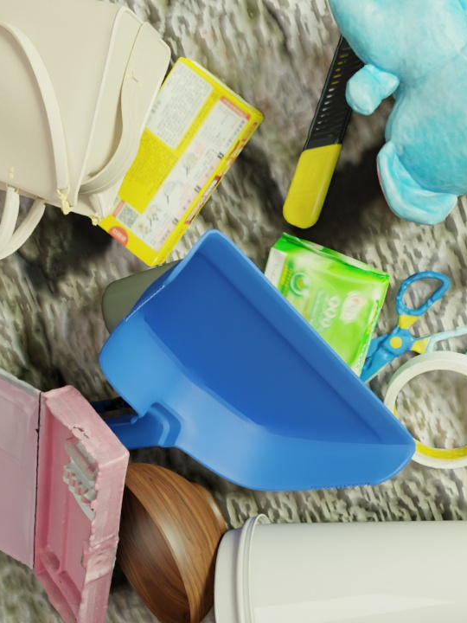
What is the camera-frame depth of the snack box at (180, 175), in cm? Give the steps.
Edge pixels: (223, 83), (115, 239)
Actual size parallel to the image plane ~ 15.2 cm
Size in the image = sqrt((223 - 115)**2 + (239 - 83)**2) = 190 px
Focal length ~ 790 px
Distance = focal length * actual size / size in the image = 790 * 15.2 / 190 = 63.2 cm
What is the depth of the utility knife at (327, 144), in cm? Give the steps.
Edge pixels: (353, 52), (296, 227)
Actual size parallel to the image plane ~ 13.8 cm
Size in the image = sqrt((353 - 296)**2 + (227 - 52)**2) = 184 px
Distance = focal length * actual size / size in the image = 790 * 13.8 / 184 = 59.2 cm
